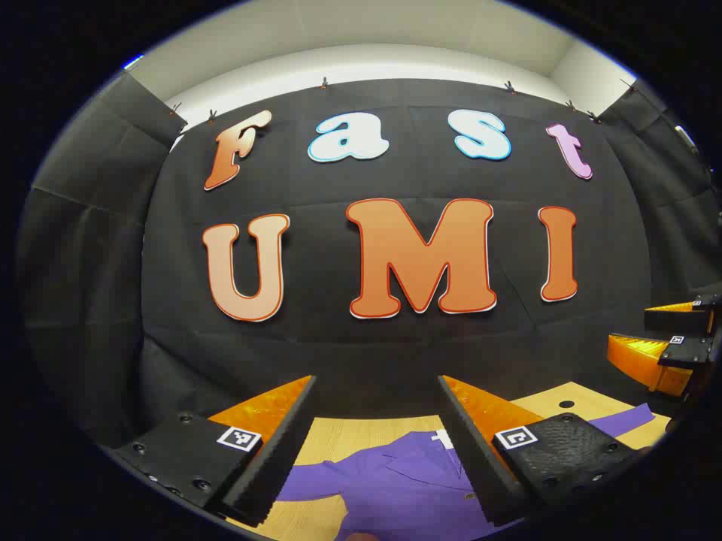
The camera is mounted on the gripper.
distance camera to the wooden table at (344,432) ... 57.7 cm
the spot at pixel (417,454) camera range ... 42.8 cm
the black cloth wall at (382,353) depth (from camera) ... 61.1 cm
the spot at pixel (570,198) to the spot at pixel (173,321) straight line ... 145.7 cm
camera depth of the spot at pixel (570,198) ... 55.8 cm
